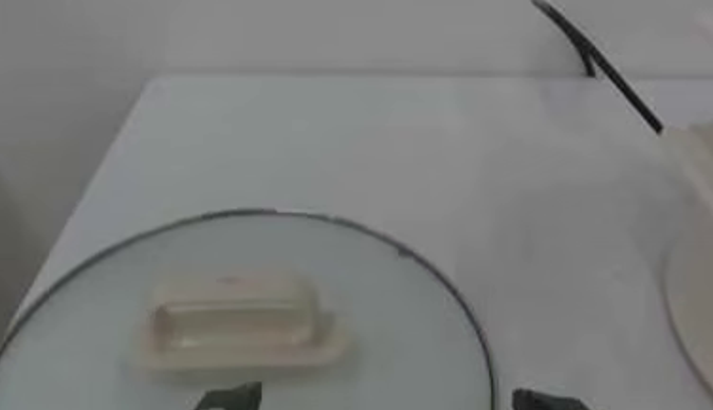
Distance from camera: which is greater, the spot at (x=14, y=16) or the spot at (x=531, y=276)?
[1] the spot at (x=14, y=16) [2] the spot at (x=531, y=276)
[1] the spot at (x=14, y=16)
For this image, determine the depth of the spot at (x=247, y=61).
[1] 63.9 cm [2] 126.1 cm
[1] 63.9 cm
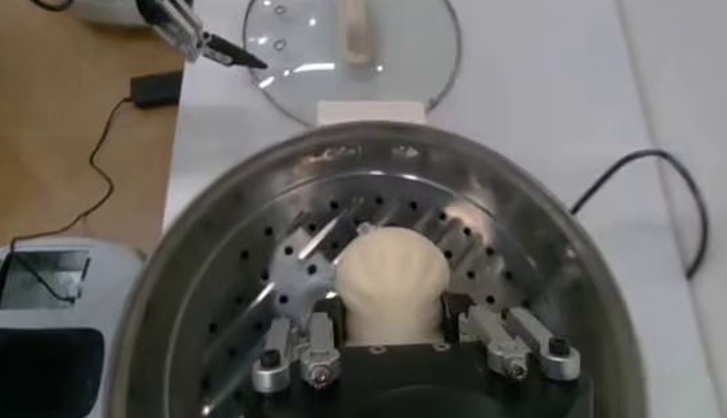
Distance from camera: which is greater, the spot at (x=557, y=119) or the spot at (x=544, y=191)?
[1] the spot at (x=544, y=191) [2] the spot at (x=557, y=119)
[2] the spot at (x=557, y=119)
For this image, determine the depth of the spot at (x=549, y=199).
[1] 27.6 cm [2] 53.0 cm
[1] 27.6 cm
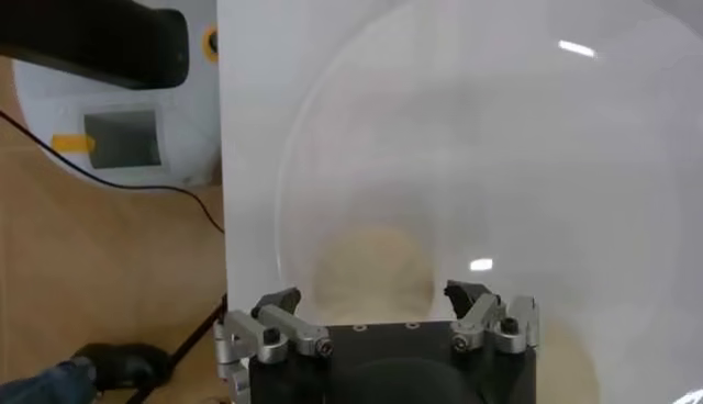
Distance from camera: which is greater, the baozi at (x=374, y=265) or the spot at (x=511, y=341)?
[1] the baozi at (x=374, y=265) [2] the spot at (x=511, y=341)
[1] the baozi at (x=374, y=265)
For this image, determine the depth of the spot at (x=684, y=167).
[1] 5.6 cm [2] 11.5 cm [3] 48.3 cm [4] 23.6 cm
[4] 23.6 cm
